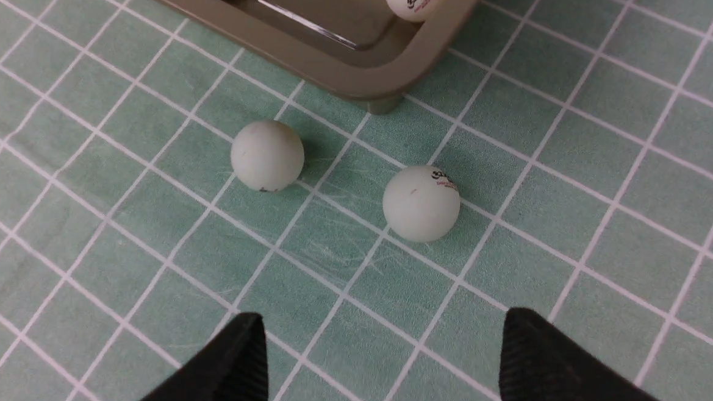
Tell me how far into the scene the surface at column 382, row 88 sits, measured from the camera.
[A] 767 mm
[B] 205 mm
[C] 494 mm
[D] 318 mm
B
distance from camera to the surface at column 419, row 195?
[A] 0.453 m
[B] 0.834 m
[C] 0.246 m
C
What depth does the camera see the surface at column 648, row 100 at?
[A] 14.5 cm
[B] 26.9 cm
B
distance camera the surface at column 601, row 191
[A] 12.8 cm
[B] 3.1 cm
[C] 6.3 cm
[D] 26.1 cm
D
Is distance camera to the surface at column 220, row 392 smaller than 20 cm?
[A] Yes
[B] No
A
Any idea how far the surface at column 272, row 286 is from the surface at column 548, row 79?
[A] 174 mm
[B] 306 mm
A
